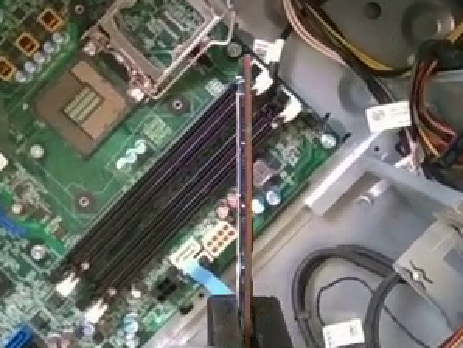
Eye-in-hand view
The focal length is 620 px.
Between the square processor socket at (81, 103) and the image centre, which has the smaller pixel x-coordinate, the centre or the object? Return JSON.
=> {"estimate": "the object"}
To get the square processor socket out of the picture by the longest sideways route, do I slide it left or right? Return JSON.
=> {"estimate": "right"}
